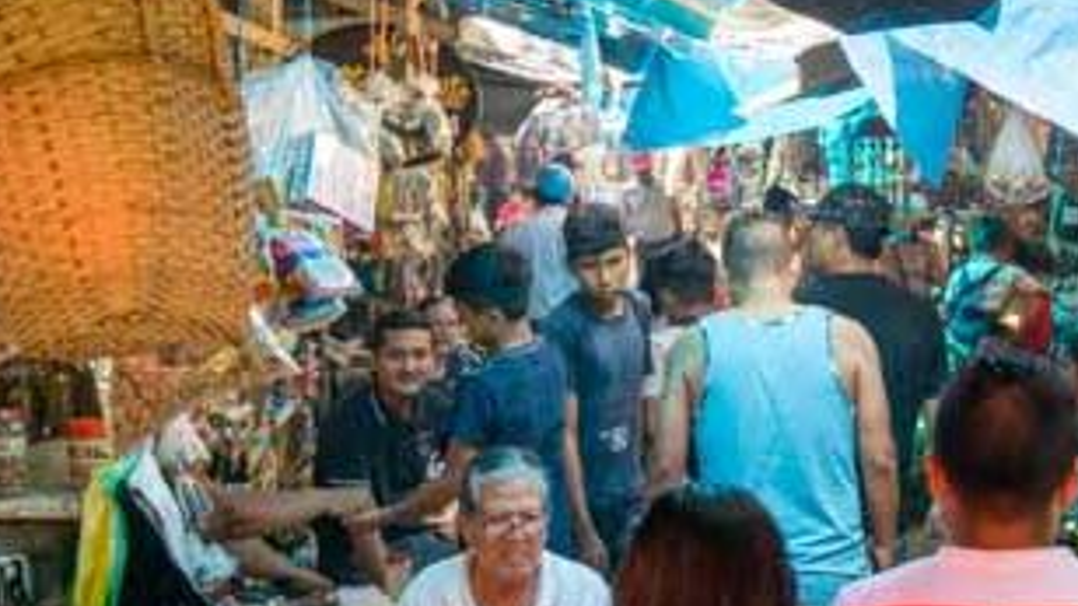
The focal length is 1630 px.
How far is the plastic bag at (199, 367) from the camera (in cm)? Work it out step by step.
Endpoints: (103, 414), (285, 334)
Actual size ≈ 39.3 cm
Size in pixels = √((285 − 103)² + (414 − 334)²) = 199 px
Distance = focal length × actual size ÷ size in pixels = 1630 × 39.3 ÷ 199 = 321.9 cm
